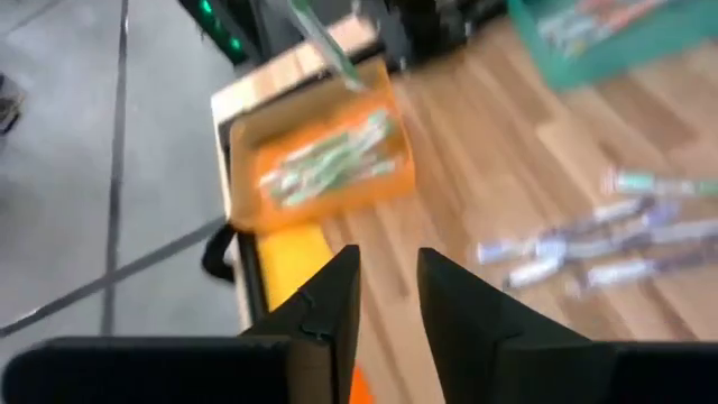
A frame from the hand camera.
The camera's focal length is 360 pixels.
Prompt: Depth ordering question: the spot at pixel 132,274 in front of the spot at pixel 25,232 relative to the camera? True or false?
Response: true

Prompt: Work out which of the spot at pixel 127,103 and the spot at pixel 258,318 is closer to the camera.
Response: The spot at pixel 258,318, I think.

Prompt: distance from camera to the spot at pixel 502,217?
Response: 0.43 metres, roughly.

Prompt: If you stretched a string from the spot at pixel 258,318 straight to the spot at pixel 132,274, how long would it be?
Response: Just about 1.66 metres.

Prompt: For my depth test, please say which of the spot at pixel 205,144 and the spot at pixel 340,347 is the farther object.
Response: Looks like the spot at pixel 205,144.

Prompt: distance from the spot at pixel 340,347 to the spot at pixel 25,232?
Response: roughly 3.10 metres

